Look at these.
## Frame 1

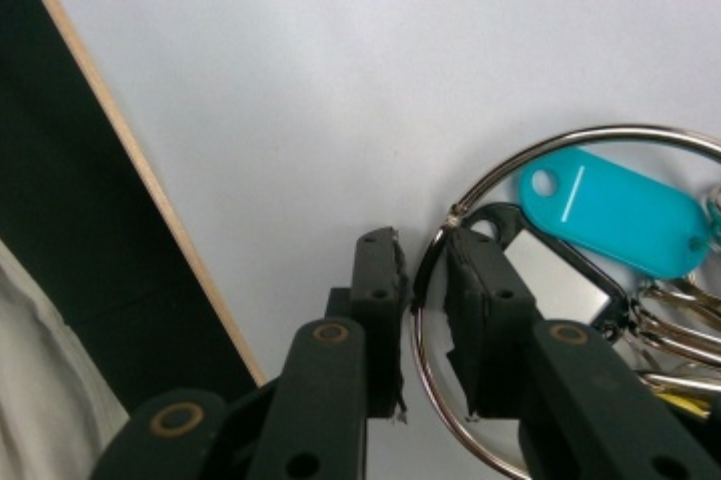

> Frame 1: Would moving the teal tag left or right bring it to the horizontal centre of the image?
Left.
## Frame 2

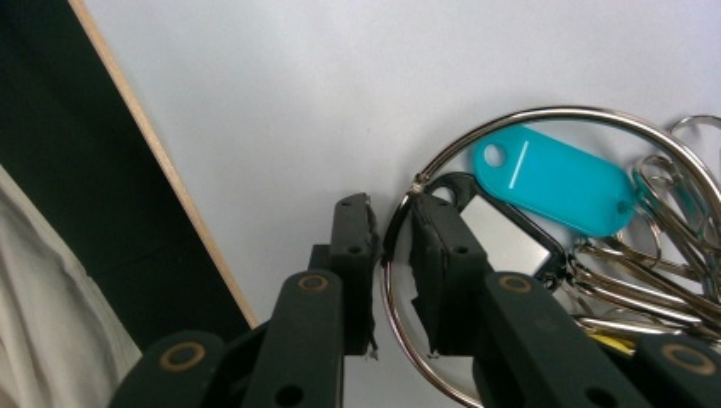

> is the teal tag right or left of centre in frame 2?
Right.
